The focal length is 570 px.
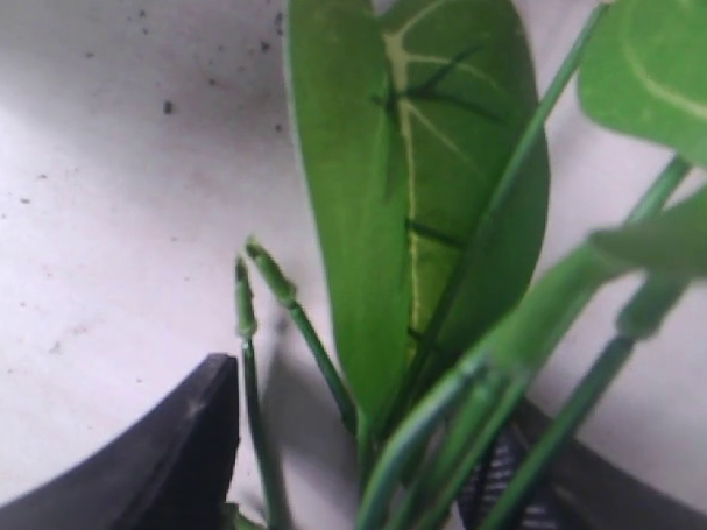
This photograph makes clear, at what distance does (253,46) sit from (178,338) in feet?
0.225

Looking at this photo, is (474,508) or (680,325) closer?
(474,508)

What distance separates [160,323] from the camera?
134mm

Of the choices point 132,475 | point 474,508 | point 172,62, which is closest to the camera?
point 132,475

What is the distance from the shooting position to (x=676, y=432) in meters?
0.136

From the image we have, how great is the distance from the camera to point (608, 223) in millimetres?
128

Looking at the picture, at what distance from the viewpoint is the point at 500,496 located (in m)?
0.088

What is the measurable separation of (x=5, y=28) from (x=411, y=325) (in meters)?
0.109

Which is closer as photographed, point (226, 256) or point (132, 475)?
point (132, 475)

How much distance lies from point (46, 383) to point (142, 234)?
4.3 cm

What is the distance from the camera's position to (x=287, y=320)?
132 millimetres

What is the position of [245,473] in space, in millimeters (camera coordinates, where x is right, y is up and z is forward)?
(-26, -49, 138)

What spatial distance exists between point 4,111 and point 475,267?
108 mm

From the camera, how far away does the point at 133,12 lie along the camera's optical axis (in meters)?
0.123

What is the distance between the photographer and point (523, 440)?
0.084 m

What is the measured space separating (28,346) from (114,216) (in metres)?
0.038

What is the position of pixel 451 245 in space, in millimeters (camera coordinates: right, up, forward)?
(18, 4, 107)

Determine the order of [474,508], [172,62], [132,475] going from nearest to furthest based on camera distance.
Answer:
[132,475] → [474,508] → [172,62]

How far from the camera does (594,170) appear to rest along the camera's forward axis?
0.126 meters

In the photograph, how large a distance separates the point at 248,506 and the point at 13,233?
84 mm

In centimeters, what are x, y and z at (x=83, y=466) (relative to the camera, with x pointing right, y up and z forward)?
(-3.6, -2.6, 7.7)

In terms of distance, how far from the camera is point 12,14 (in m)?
0.124
